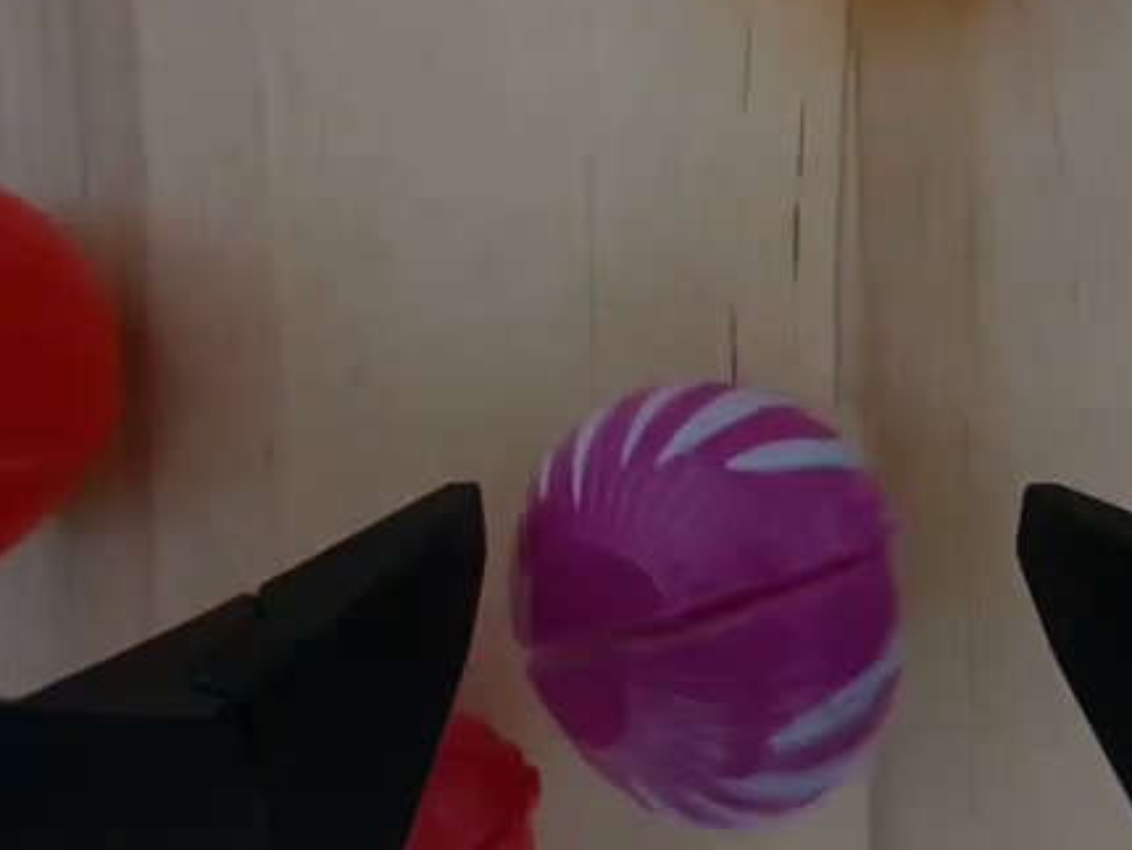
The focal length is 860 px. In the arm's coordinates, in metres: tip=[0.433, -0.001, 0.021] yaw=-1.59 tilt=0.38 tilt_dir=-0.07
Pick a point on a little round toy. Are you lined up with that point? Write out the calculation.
Little round toy: pixel (701, 588)
Going straight down, the gripper lands at: (759, 533)
Gap right in the picture ≈ -0.009 m
Gap up in the picture ≈ -0.003 m
Picture right, in the arm's axes = (cos(yaw), sin(yaw)) = (cos(-1.59), sin(-1.59)) = (-0.019, -1.000)
Picture up, in the arm's axes = (-sin(yaw), cos(yaw)) = (1.000, -0.019)
Move = gap right × picture right + gap up × picture up = -0.009 × (-0.019, -1.000) + (-0.003) × (1.000, -0.019) = (-0.003, 0.009) m
New position = tip + move = (0.433, -0.001) + (-0.003, 0.009) = (0.430, 0.008) m
Length of the move = √((-0.003)² + 0.009²) = 0.009 m
Lined up (within 0.02 m)? 0.009 < 0.02, so yes
